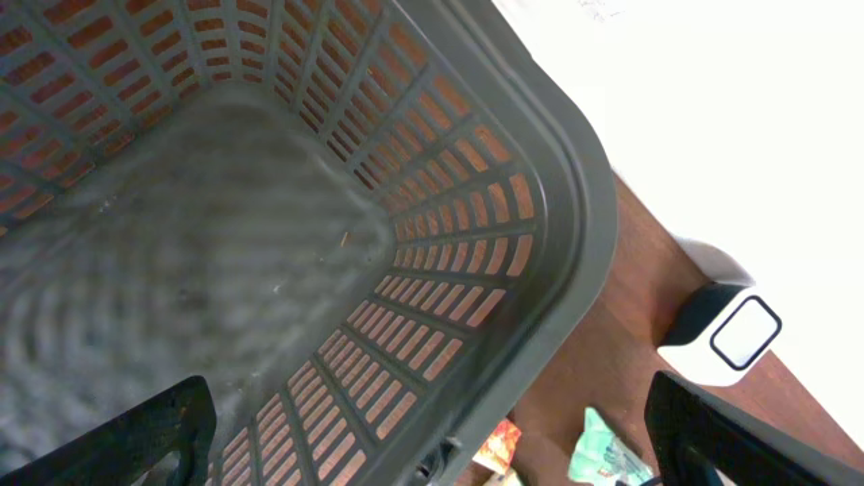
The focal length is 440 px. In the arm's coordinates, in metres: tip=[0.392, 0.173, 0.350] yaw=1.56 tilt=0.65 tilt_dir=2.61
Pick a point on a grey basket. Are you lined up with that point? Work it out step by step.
Grey basket: at (326, 242)
Spot straight below the gripper: (306, 312)
Error right in the image ≈ 0.016 m
Error up in the image ≈ 0.066 m
Image right, in the arm's axes = (cos(yaw), sin(yaw)) = (cos(1.56), sin(1.56)) = (0.011, 1.000)
Image up, in the arm's axes = (-sin(yaw), cos(yaw)) = (-1.000, 0.011)
Move = error right * image right + error up * image up = 0.016 * (0.011, 1.000) + 0.066 * (-1.000, 0.011) = (-0.066, 0.017) m
New position = tip + move = (0.392, 0.173) + (-0.066, 0.017) = (0.326, 0.190) m
Length of the move = sqrt((-0.066)^2 + 0.017^2) = 0.068 m
Lined up (within 0.02 m)? 0.068 >= 0.02, so no
